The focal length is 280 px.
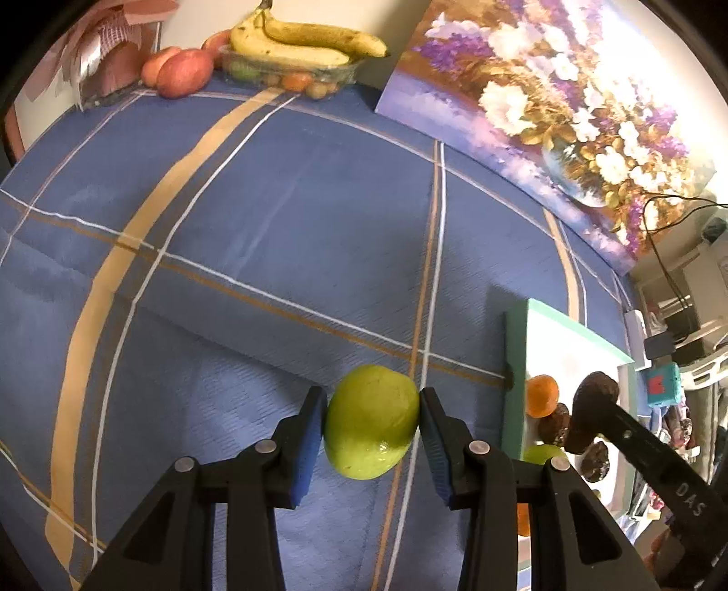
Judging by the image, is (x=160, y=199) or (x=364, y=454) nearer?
(x=364, y=454)

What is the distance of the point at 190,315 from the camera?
14.5 cm

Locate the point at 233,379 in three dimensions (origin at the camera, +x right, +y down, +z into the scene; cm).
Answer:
(-7.6, 3.4, 14.3)

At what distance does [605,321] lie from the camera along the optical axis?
1.023 feet

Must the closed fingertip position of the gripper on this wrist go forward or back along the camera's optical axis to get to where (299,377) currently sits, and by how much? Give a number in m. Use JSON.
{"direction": "forward", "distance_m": 0.026}

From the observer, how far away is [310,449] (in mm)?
87

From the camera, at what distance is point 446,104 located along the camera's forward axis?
265 mm

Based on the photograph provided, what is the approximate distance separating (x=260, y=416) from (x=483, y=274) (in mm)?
214

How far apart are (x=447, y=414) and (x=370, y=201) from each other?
0.588 feet

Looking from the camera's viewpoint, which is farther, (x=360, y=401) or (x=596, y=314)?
(x=596, y=314)

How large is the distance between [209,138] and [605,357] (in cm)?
53.1

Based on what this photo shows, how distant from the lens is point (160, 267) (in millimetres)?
146

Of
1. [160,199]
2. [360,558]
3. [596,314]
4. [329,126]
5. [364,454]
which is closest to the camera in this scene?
[364,454]

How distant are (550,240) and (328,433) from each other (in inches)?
14.60

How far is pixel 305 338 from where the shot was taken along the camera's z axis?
6.55 inches

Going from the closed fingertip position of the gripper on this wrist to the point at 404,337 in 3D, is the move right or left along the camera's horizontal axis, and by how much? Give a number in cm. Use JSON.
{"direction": "right", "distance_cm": 2.5}

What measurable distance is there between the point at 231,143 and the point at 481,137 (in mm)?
304

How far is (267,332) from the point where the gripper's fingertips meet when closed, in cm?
7.2

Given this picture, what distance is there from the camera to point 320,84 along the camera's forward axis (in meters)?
0.247

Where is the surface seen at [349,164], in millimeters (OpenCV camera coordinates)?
(-17, -144, 230)

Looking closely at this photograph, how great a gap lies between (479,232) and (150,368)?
296 millimetres

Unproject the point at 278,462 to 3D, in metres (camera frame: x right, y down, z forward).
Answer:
(-0.027, 0.043, 0.073)

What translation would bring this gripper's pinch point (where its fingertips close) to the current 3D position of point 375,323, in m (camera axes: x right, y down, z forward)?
(0.005, -0.033, 0.055)

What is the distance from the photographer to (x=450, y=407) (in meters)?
0.183

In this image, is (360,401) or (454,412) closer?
(360,401)

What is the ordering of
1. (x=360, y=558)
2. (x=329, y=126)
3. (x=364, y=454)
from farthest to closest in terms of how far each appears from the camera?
(x=329, y=126)
(x=360, y=558)
(x=364, y=454)

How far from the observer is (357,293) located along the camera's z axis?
7.41 inches
